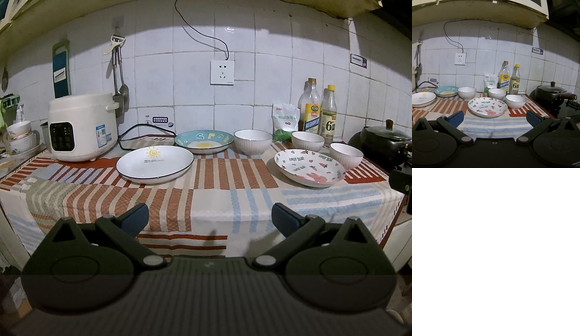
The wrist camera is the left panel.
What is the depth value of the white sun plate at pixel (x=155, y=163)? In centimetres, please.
52.2 centimetres

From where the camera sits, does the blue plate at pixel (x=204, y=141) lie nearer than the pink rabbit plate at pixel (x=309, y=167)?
no

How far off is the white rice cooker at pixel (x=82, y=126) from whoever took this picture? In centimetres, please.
46.9 centimetres

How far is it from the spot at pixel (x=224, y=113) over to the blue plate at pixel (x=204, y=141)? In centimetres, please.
13.9 centimetres

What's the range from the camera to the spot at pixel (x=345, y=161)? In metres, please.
0.446 metres

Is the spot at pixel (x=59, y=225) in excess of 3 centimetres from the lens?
yes

